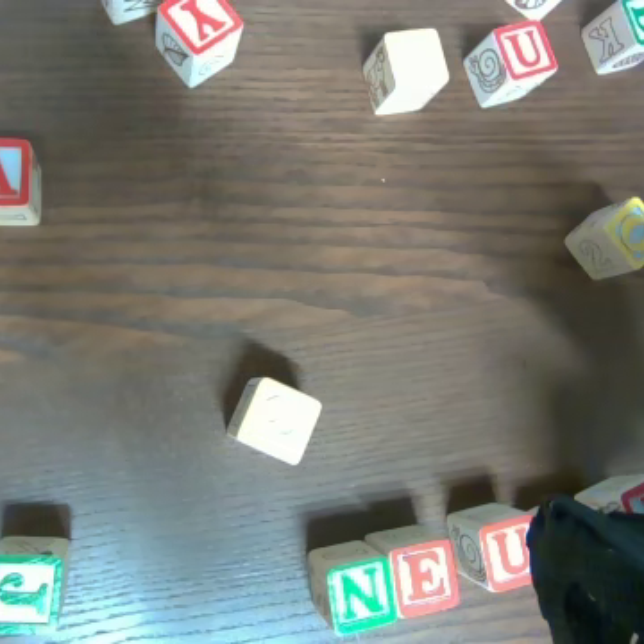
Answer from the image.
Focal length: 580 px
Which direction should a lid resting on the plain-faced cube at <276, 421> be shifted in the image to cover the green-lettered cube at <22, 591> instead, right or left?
left

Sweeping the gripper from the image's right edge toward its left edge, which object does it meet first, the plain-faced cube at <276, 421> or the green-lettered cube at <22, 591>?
the plain-faced cube

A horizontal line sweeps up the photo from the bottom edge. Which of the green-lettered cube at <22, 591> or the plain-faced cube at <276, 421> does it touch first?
the green-lettered cube

